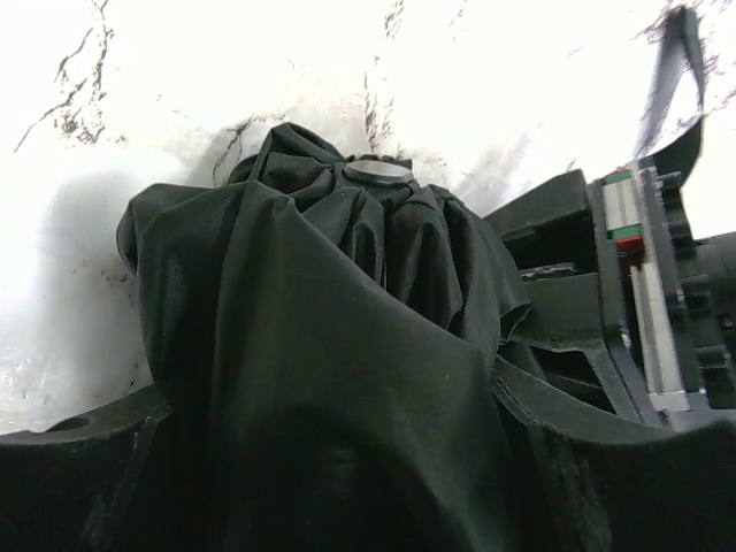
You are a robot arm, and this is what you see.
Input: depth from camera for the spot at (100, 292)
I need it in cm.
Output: 12.2
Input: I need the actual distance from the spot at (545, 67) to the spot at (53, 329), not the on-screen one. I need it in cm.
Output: 19.9
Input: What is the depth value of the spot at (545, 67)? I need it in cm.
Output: 18.6
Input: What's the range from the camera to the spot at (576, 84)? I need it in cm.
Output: 20.1
